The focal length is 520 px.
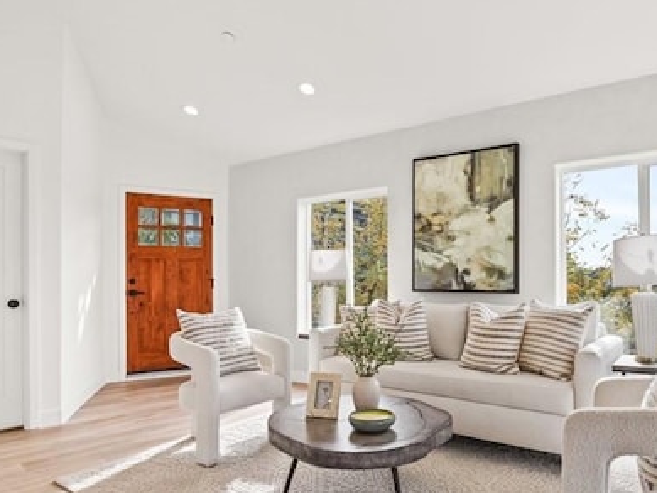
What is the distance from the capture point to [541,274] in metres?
3.89

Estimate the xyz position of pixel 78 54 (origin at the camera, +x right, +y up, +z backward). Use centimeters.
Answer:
(-208, 161, -490)

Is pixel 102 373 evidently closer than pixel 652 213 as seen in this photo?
No

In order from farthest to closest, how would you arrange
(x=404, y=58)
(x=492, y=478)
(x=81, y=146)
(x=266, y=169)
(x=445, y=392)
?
(x=266, y=169)
(x=81, y=146)
(x=404, y=58)
(x=445, y=392)
(x=492, y=478)

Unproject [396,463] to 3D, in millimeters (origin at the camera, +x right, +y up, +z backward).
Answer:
(284, -905, -2090)

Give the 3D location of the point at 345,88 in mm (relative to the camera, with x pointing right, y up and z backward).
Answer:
(165, 1306, -4491)

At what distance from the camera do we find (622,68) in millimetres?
3394

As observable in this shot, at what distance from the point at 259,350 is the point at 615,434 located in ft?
8.99

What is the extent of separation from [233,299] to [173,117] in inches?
88.2

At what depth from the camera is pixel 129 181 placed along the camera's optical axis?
6.14 metres

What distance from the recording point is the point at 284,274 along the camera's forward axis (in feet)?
19.9

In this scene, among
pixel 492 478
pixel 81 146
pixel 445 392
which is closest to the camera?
pixel 492 478

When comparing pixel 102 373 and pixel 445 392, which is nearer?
pixel 445 392

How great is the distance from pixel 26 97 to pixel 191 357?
2456mm

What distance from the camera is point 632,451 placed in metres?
1.39

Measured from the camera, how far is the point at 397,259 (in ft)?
16.1

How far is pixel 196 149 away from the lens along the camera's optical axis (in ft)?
21.4

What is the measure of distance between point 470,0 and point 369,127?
1.93 metres

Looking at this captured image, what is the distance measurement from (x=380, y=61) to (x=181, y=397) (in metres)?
2.78

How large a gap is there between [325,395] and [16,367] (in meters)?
2.72

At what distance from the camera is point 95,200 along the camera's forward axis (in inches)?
218

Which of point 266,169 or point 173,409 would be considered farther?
point 266,169

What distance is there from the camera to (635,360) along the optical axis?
2977 millimetres
